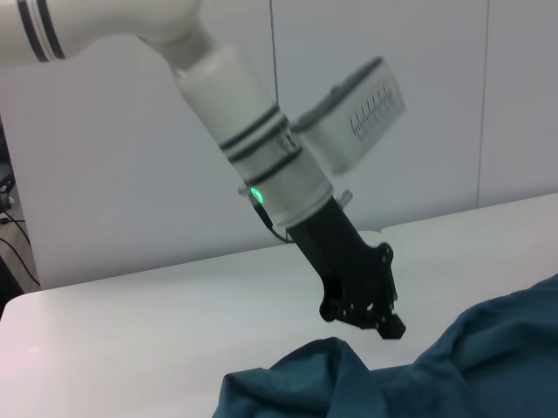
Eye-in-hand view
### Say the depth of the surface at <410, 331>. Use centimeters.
61.6cm

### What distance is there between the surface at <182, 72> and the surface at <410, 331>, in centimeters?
39.3cm

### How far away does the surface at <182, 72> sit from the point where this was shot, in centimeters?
40.6cm

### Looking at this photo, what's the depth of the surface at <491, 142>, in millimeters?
954mm

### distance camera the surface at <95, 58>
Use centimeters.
72.8cm

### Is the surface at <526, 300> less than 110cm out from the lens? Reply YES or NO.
YES

